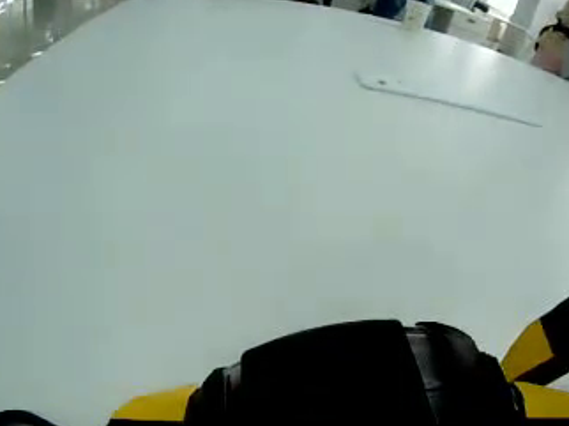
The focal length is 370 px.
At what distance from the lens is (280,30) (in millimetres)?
617

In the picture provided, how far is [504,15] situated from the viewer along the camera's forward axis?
14.121 feet

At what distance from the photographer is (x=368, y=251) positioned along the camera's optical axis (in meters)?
0.222

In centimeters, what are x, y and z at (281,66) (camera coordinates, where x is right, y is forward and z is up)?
(-0.9, 45.8, 18.8)

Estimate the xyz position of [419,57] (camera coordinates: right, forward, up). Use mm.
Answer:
(250, 648, 307)

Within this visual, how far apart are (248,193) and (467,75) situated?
58.2 cm

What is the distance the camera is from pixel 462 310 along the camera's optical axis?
0.193 m

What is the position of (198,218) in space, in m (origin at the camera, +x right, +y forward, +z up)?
(-0.053, 0.225, -0.003)

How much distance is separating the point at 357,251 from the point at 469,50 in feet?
3.011

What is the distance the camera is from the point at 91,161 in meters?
0.253

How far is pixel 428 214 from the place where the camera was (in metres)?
0.260

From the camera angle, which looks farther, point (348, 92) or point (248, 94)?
point (348, 92)

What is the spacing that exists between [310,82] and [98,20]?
1.541ft

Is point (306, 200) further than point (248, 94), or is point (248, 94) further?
point (248, 94)

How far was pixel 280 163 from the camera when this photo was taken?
283 mm

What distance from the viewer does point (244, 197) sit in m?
0.246

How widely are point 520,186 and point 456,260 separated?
0.550 ft

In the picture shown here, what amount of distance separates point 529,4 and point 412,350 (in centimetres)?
594.7

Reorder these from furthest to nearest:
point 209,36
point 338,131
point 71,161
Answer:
point 209,36 > point 338,131 > point 71,161

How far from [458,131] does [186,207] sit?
0.323 metres

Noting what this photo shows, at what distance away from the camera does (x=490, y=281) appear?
0.702ft

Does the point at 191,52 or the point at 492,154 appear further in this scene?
the point at 191,52

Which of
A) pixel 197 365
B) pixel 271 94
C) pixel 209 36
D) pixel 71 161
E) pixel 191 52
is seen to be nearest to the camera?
pixel 197 365
